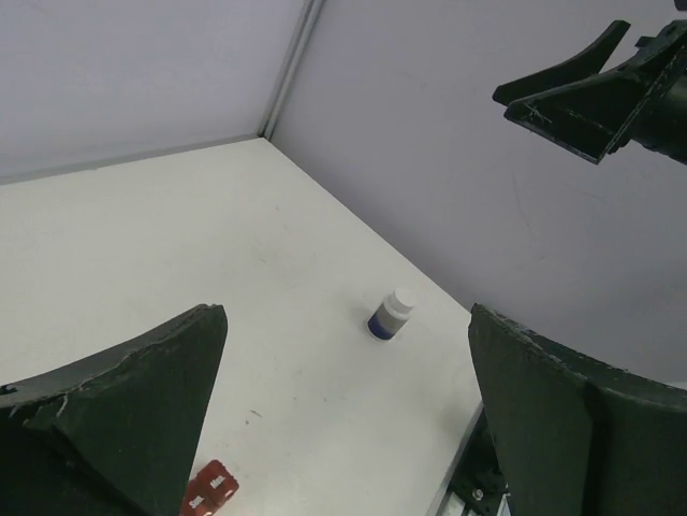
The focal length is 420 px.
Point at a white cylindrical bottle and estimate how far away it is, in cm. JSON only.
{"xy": [392, 314], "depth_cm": 64.6}
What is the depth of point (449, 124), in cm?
79.1
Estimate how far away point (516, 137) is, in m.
0.737
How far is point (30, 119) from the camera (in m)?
0.568
